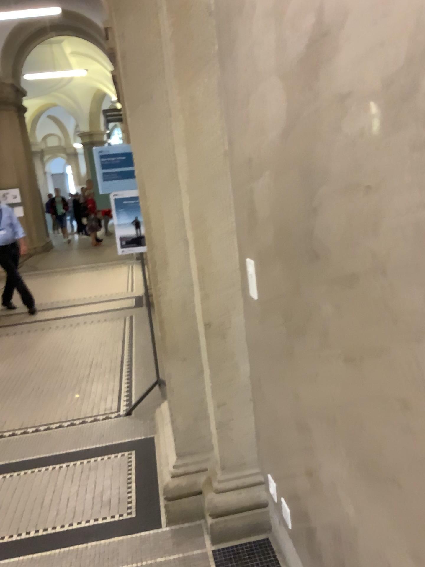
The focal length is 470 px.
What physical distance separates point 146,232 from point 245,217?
1.61 feet

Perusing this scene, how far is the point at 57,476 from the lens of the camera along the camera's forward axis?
267 centimetres

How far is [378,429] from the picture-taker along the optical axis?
35.2 inches

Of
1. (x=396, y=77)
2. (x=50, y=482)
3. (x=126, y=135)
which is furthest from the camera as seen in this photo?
(x=50, y=482)

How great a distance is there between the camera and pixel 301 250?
46.7 inches

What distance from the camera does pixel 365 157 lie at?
794 mm

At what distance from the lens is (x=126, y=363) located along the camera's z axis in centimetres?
419

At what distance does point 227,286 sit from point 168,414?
728 millimetres

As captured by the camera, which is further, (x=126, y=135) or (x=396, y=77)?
(x=126, y=135)

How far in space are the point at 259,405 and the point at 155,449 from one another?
101 cm

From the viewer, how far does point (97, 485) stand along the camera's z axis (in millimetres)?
2549

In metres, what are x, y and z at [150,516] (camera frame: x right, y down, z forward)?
(-0.30, 1.12, 2.27)

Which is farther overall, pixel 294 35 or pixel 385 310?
pixel 294 35

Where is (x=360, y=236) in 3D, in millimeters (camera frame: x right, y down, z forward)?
(265, -81, 853)

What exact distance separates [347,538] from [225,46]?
151cm

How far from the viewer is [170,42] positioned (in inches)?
69.3

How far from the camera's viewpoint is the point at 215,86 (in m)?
1.77

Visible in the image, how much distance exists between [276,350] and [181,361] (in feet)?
2.30

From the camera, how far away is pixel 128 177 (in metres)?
3.15

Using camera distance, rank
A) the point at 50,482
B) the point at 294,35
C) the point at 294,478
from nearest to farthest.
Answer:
the point at 294,35 → the point at 294,478 → the point at 50,482

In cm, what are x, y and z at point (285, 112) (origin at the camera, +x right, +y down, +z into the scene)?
(17, -41, 114)

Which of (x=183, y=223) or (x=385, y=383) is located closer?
(x=385, y=383)

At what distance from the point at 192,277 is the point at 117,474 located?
133cm
